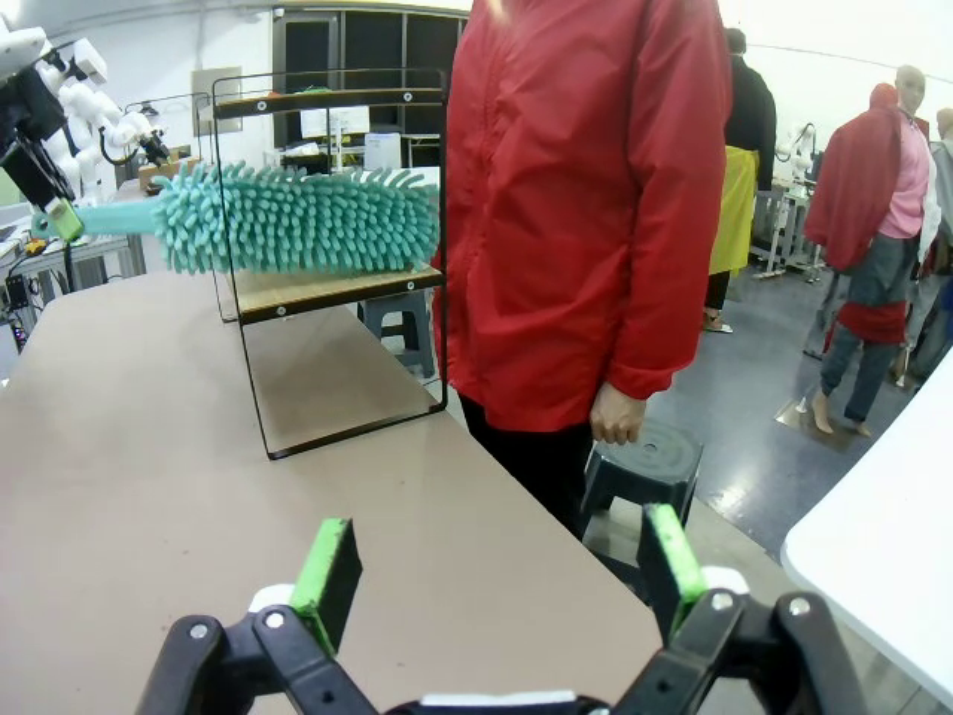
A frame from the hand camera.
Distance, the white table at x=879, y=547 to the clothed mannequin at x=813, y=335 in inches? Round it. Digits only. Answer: 114
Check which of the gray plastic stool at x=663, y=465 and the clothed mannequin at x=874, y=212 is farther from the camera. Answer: clothed mannequin
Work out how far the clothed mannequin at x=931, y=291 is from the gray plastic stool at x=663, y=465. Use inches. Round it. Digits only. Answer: 89
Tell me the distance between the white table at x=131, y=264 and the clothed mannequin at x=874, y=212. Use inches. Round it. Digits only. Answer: 132
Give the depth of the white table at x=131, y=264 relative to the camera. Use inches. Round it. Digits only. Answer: 89
